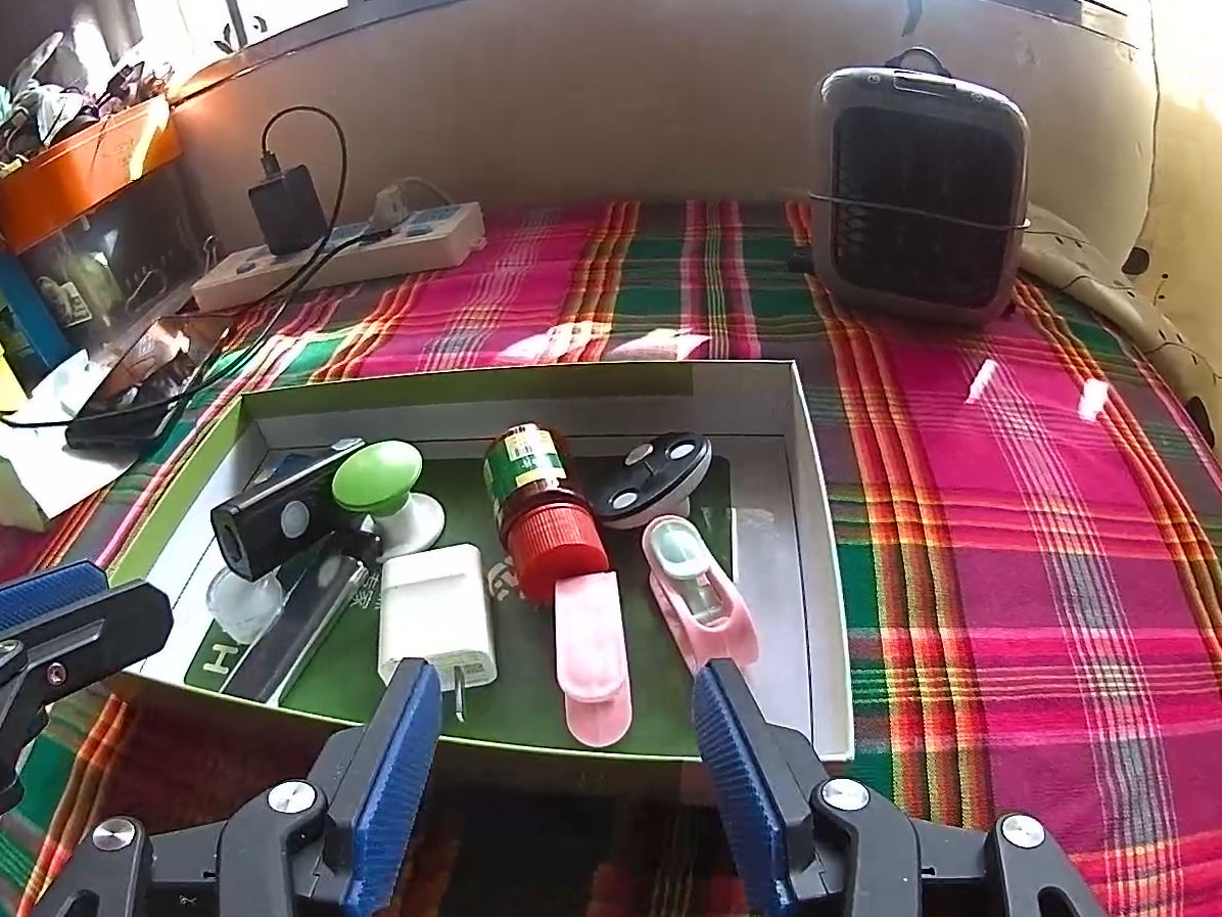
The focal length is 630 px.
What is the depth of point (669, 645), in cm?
18.2
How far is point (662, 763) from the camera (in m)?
0.126
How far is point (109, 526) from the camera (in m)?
0.276
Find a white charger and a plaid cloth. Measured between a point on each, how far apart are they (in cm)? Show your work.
White charger: at (431, 594), depth ≈ 18.3 cm
Plaid cloth: at (1078, 640), depth ≈ 15.3 cm
Gap in the image plane ≈ 21.0 cm
Depth gap = 18.3 - 15.3 = 3.0 cm
Total distance = sqrt(gap in the image plane^2 + depth gap^2) = sqrt(21.0^2 + 3.0^2) = 21.2 cm
